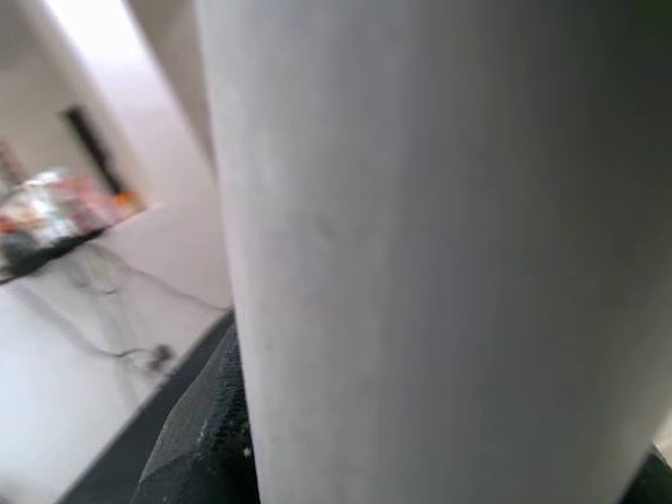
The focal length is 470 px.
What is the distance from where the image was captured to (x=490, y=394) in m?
0.052

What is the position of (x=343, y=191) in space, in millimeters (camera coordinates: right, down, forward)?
(1, -6, 46)

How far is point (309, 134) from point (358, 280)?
0.052 ft

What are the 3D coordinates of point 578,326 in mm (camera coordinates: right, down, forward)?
(25, 8, 48)

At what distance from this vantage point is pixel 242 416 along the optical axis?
66 mm

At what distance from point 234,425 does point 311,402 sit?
15 mm

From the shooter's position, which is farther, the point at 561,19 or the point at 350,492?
the point at 350,492

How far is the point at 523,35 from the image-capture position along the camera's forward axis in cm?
3.9

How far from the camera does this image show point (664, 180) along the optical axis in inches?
1.69

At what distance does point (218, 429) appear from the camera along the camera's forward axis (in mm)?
64

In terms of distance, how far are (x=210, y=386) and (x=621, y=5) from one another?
6.6 centimetres

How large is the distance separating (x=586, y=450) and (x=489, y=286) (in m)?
0.028

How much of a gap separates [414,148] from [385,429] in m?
0.033

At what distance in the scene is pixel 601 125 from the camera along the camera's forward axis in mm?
41

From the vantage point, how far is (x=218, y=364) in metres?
0.072

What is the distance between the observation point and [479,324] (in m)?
0.048

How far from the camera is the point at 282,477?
6.3cm

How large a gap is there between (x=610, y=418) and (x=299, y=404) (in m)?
0.037

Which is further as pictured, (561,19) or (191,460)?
(191,460)

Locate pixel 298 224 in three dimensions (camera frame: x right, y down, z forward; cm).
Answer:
(-0.4, -0.3, 5.0)
